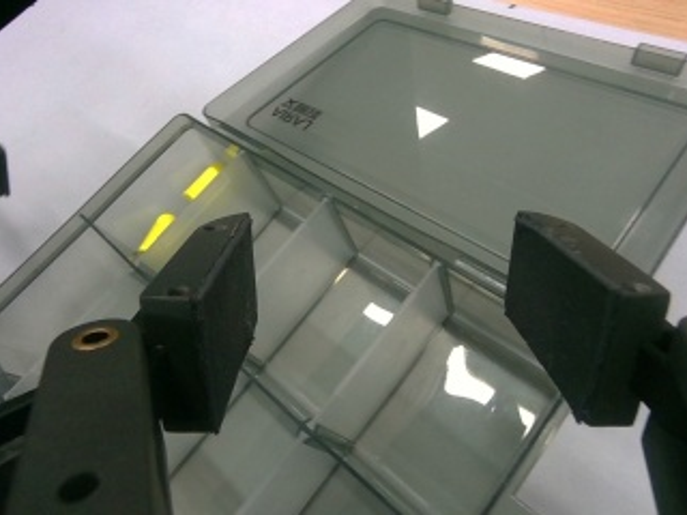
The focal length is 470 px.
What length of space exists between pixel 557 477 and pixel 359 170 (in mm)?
147

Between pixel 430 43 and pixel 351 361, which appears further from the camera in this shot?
pixel 430 43

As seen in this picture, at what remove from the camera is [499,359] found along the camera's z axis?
0.541 feet

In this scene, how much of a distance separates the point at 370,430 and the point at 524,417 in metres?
0.053

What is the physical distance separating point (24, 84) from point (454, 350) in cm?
37.9

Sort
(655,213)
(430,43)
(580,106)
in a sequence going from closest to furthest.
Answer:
(655,213) < (580,106) < (430,43)

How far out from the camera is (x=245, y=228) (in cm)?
9.9

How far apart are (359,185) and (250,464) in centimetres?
12.6

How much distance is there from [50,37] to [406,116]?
331 mm

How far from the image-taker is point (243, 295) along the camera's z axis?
9.7 centimetres

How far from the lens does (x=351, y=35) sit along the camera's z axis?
27.2cm

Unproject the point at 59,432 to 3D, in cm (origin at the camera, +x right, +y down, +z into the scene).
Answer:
(-3.2, 2.0, 5.3)

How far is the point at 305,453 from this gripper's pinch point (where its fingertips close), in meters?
0.060

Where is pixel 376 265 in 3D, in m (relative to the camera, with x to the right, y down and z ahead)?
(0.014, 0.003, 0.196)

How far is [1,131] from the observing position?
1.094 feet

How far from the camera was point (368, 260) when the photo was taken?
0.198m

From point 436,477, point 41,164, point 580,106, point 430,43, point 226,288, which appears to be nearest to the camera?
point 226,288

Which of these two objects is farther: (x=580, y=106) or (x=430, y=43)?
(x=430, y=43)

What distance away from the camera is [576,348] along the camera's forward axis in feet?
0.264

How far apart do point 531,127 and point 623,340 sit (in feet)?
0.524

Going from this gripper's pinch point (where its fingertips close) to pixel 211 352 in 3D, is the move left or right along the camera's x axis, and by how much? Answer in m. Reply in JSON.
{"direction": "left", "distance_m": 0.032}

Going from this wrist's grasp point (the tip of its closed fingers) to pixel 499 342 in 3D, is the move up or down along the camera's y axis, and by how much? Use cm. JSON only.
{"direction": "down", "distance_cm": 2.4}

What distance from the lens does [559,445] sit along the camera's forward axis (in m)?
0.148

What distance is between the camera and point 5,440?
6.6 centimetres

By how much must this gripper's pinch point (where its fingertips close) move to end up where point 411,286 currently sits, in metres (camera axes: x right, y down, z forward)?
(0.017, 0.005, 0.076)

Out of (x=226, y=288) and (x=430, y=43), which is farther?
(x=430, y=43)

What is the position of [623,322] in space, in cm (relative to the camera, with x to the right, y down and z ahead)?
(4.3, 1.0, 7.1)
